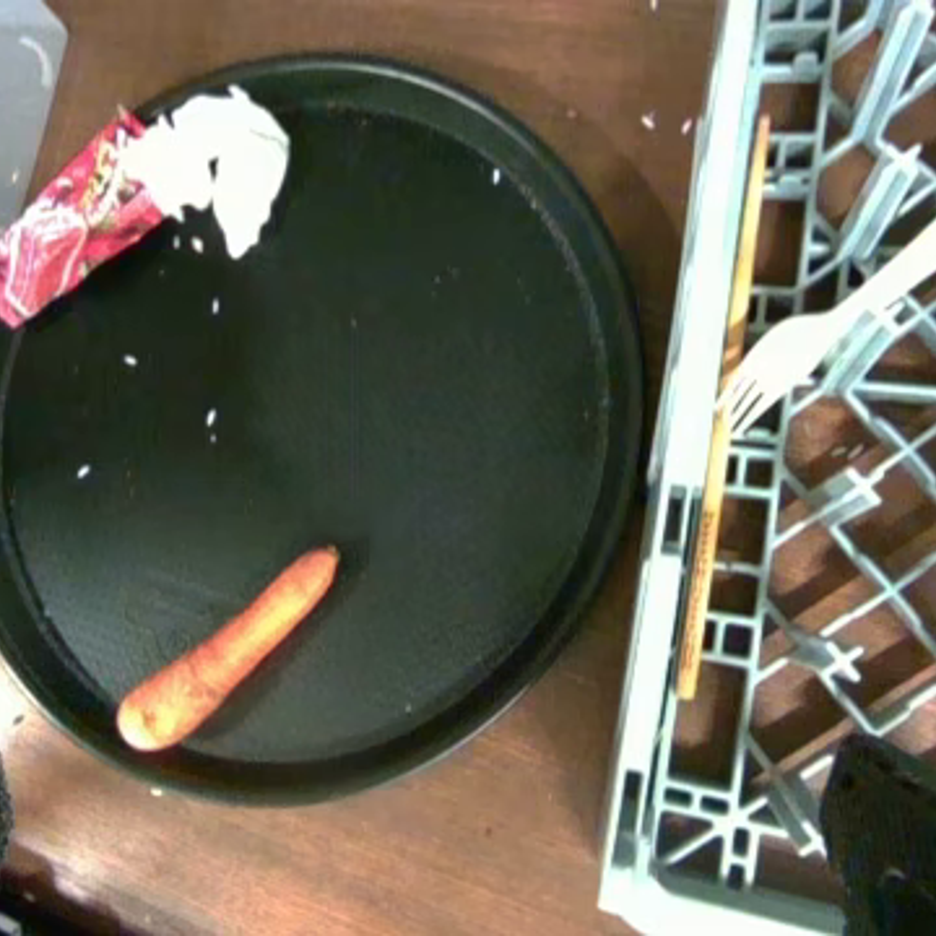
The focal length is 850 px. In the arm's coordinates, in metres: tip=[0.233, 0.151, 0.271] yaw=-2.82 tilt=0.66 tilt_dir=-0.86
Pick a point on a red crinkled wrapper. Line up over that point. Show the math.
Red crinkled wrapper: pixel (89, 217)
Spot straight below the gripper: (593, 656)
Offset right in the image ≈ -0.246 m
Offset up in the image ≈ 0.219 m
Image right, in the arm's axes = (cos(yaw), sin(yaw)) = (cos(-2.82), sin(-2.82)) = (-0.949, -0.316)
Image up, in the arm's axes = (-sin(yaw), cos(yaw)) = (0.316, -0.949)
Move = offset right × image right + offset up × image up = -0.246 × (-0.949, -0.316) + 0.219 × (0.316, -0.949) = (0.303, -0.130) m
Goal = tip + move = (0.233, 0.151) + (0.303, -0.130) = (0.536, 0.021) m
Distance to move = √(0.303² + (-0.130)²) = 0.330 m
Already lined up (within 0.02 m)? 0.330 ≥ 0.02, so no
